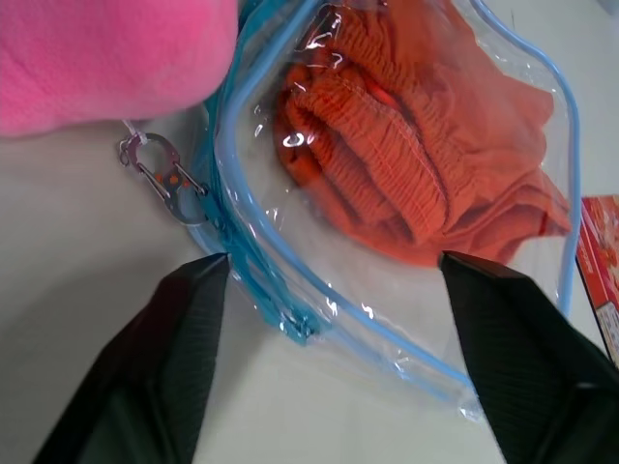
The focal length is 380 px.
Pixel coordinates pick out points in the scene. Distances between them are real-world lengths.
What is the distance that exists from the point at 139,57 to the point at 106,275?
0.221 feet

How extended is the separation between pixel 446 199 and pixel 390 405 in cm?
9.3

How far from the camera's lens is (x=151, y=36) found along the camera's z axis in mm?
82

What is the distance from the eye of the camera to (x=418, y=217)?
0.163 meters

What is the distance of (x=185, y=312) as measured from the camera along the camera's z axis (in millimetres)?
68

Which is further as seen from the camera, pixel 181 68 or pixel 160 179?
pixel 160 179

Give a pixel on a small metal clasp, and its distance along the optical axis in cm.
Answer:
(161, 176), 13.4 cm

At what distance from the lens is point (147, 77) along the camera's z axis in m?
0.088

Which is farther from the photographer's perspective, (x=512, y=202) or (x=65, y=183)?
(x=512, y=202)

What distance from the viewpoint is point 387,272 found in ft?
0.594

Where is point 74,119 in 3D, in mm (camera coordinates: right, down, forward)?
(-63, -31, 104)

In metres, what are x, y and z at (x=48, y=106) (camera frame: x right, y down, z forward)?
(-0.064, -0.031, 0.094)

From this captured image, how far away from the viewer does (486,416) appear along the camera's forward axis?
7.9 centimetres

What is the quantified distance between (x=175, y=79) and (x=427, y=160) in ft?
0.357

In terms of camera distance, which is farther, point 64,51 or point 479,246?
point 479,246

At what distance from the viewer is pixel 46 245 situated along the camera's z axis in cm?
11.1

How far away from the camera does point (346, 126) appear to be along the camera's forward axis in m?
0.149

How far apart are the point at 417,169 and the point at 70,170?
0.128m
